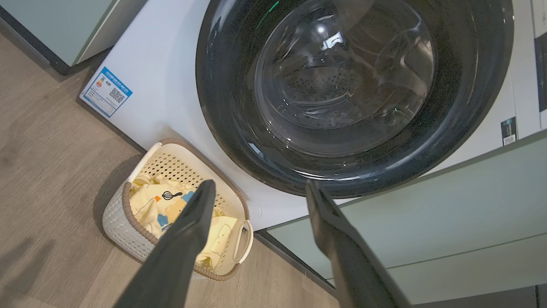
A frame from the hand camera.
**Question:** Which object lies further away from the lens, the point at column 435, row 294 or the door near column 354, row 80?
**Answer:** point at column 435, row 294

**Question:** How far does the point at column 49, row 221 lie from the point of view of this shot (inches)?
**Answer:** 15.3

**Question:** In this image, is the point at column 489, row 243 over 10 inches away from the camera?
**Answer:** Yep

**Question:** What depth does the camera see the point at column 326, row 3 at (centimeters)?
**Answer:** 34.6

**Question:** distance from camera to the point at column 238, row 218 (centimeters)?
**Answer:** 60.2

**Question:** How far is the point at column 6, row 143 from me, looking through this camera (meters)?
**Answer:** 0.380

